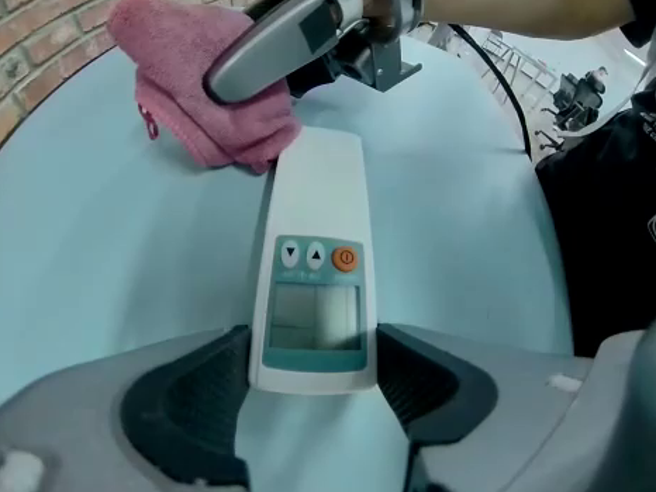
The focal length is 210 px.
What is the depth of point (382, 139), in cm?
17.0
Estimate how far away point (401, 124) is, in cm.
18.6
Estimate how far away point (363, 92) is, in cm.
20.7
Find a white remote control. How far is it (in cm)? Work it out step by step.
Pixel: (314, 238)
Edge pixels: (261, 260), (372, 260)
Span in the image = 372 − 261 = 111 px
Real span ≈ 5.3 cm
Distance = focal length × real span / span in the image = 210 × 5.3 / 111 = 10.0 cm
